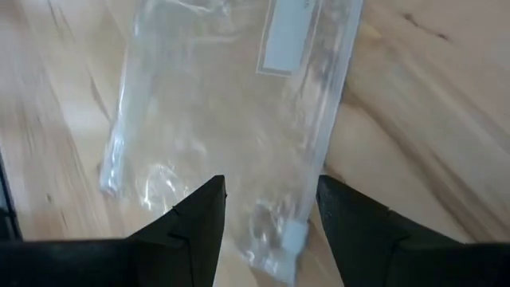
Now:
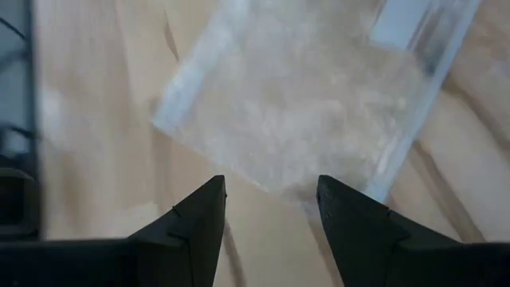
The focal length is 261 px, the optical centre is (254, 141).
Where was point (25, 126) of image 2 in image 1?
[5, 207]
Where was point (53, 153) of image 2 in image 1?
[31, 229]
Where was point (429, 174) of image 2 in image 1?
hidden
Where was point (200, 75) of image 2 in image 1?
[131, 129]
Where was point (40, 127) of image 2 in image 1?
[15, 206]
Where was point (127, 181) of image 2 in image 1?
hidden
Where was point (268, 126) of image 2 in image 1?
[197, 171]
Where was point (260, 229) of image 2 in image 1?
hidden
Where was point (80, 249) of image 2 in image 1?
on the gripper
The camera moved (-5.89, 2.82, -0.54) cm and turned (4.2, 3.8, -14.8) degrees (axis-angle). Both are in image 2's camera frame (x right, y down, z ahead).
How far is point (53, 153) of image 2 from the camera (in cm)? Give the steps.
In image 1: (31, 229)
Lens distortion: small
Without the rotation = (31, 229) rotated by (-4.2, -3.8, 14.8) degrees = (-25, 189)
Disparity in x = -25 - 53 = -78 px
Pixels from centre = -25 - 254 = -279 px
Depth = (focal length * move right - pixels from centre * move ahead) / disparity = (261 * (-5.89) - (-279) * (-0.54)) / (-78) = (-1537.29 - 150.66) / (-78) = -1687.95 / (-78) = 21.6 cm
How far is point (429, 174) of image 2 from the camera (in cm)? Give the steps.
In image 1: hidden, so can't triangulate
Depth ~ 12.9 cm
